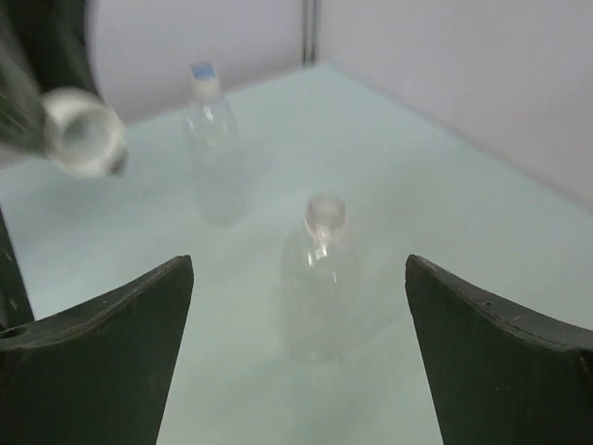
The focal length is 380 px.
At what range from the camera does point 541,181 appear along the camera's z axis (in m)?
0.59

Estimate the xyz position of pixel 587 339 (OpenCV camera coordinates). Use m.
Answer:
(0.054, 0.022, 0.069)

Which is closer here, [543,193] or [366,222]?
[366,222]

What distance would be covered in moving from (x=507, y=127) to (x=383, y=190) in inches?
9.39

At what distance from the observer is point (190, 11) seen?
0.70 meters

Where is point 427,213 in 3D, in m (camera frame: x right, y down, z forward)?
(0.188, -0.013, 0.542)

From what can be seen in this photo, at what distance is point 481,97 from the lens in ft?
2.04

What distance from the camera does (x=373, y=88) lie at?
0.80 m

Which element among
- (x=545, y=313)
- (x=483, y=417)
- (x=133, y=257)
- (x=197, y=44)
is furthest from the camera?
(x=197, y=44)

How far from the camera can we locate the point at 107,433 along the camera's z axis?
8.6 centimetres

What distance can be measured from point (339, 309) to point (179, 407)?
193mm

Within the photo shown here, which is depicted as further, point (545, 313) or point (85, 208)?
point (85, 208)

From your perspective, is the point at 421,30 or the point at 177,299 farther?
the point at 421,30

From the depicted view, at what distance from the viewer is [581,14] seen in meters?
0.47

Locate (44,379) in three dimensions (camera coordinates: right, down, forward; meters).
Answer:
(-0.044, 0.027, 0.065)

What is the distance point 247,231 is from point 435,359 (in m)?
0.42

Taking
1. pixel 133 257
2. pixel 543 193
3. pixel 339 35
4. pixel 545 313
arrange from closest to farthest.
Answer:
1. pixel 545 313
2. pixel 133 257
3. pixel 543 193
4. pixel 339 35

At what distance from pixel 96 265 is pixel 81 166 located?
0.37 metres

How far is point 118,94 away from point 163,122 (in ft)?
0.35

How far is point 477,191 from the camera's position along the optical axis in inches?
22.60

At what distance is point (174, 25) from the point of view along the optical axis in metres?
0.70

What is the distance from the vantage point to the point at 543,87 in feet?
1.77

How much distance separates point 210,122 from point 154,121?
1.076 ft
